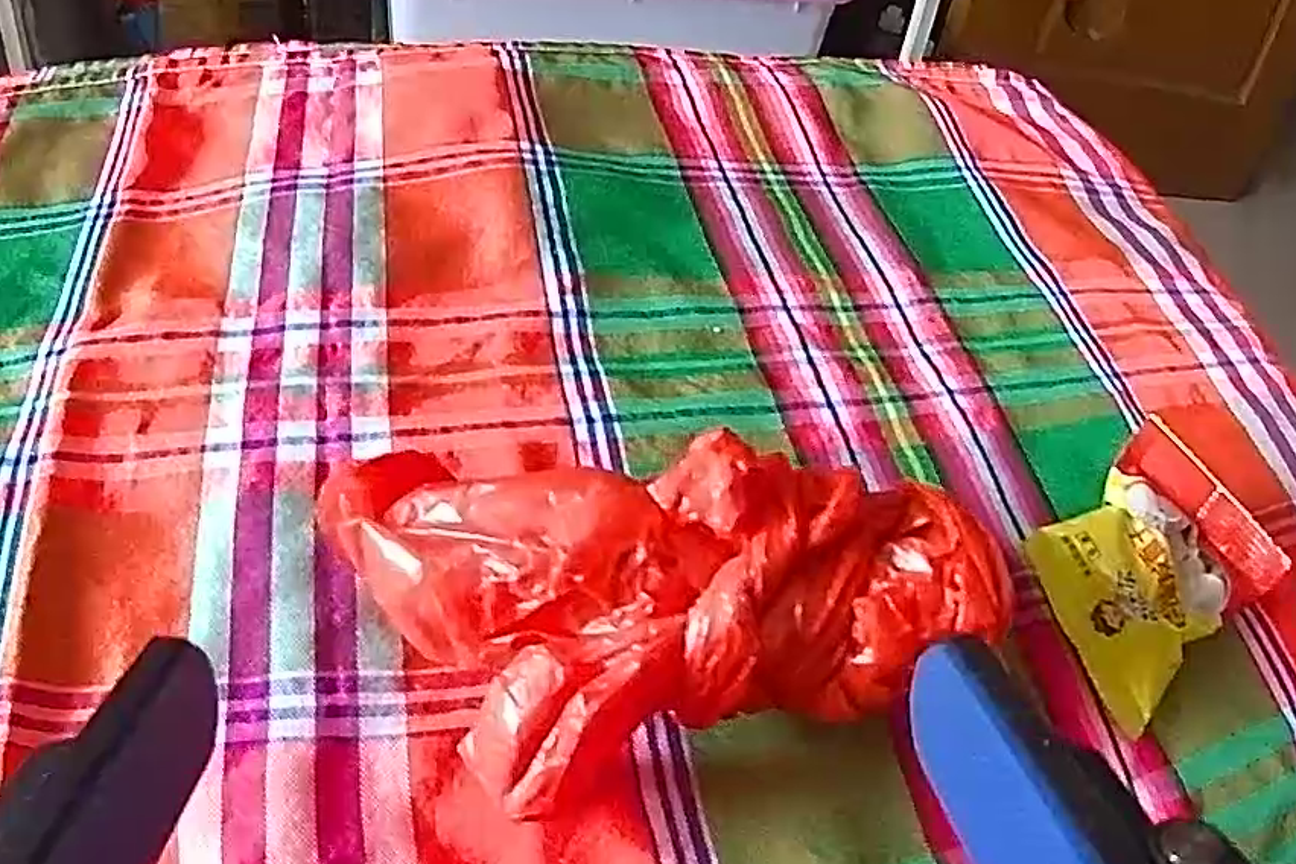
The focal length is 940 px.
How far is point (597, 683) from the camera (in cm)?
14.0
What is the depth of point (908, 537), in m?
0.15
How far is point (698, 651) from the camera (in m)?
0.14
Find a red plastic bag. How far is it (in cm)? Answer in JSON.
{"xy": [729, 584], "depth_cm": 14.1}
